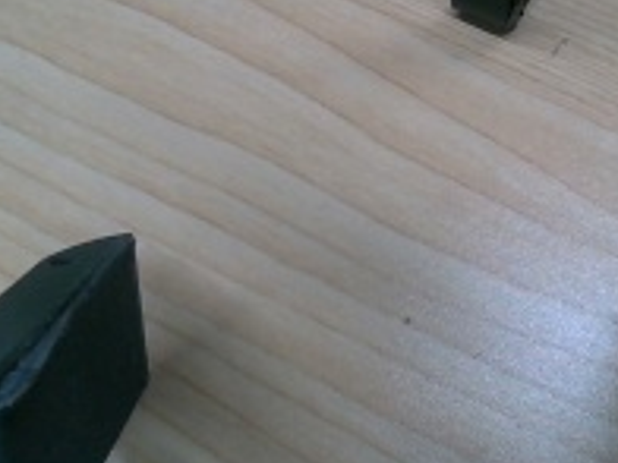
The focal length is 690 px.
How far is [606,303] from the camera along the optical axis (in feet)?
0.289

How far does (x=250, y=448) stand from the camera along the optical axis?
0.082m

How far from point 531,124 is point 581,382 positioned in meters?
0.039

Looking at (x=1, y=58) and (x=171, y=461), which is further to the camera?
(x=1, y=58)

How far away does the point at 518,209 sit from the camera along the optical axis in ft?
0.311

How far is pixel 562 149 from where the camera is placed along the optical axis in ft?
0.325

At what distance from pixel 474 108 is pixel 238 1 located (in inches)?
1.71

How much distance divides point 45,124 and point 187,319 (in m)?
0.039

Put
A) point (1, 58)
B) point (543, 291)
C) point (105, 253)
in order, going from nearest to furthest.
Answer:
point (105, 253) < point (543, 291) < point (1, 58)

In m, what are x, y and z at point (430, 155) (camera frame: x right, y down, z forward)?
(0.018, -0.011, 0.099)

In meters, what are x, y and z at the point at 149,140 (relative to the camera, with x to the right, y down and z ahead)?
(-0.023, -0.014, 0.102)

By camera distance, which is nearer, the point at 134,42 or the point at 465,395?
the point at 465,395

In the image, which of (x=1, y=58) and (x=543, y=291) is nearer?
(x=543, y=291)

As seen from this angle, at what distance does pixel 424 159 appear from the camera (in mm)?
99

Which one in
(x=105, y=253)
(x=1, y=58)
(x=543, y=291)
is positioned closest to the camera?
(x=105, y=253)

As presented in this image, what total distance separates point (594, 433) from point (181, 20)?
0.087 meters

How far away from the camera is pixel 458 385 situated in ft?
0.276

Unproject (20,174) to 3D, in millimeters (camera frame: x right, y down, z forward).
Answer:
(-41, -8, 101)

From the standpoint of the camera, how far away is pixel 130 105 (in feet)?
0.347

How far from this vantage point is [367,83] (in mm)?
106

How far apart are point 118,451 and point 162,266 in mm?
24

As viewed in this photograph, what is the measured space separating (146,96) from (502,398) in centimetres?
6.8

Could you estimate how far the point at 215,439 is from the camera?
83 mm
